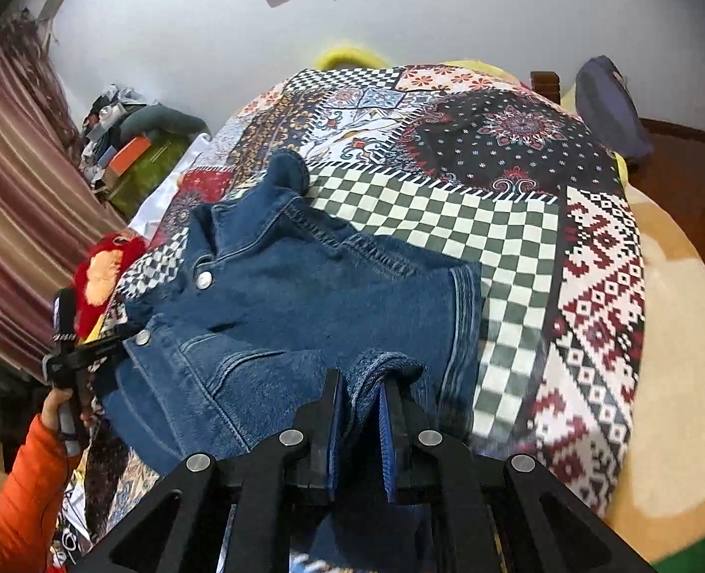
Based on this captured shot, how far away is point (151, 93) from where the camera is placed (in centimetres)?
122.8

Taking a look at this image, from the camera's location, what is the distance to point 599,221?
0.604 feet

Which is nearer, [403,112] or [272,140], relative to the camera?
[403,112]

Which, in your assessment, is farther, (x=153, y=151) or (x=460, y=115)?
(x=153, y=151)

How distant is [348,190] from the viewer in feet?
0.951

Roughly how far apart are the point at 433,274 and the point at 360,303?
0.049 meters

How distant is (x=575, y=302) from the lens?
0.537ft

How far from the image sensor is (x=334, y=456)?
0.070 m

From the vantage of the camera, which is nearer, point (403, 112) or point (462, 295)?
point (462, 295)

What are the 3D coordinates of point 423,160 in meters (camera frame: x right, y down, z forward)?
(0.072, -0.130, 0.290)

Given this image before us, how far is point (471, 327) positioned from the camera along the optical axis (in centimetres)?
17.0

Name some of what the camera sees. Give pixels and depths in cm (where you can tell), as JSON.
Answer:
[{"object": "beige blanket", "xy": [683, 361]}, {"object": "jacket", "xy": [279, 301], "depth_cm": 22.9}, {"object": "orange sleeve", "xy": [20, 490]}]

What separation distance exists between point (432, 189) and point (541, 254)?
0.120 meters

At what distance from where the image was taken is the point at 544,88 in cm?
50.2

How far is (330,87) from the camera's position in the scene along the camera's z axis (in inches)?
19.95

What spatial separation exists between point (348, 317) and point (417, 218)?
0.394ft

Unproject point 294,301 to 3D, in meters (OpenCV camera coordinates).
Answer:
(-0.043, 0.011, 0.223)

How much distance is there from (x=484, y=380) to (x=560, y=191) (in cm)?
18.1
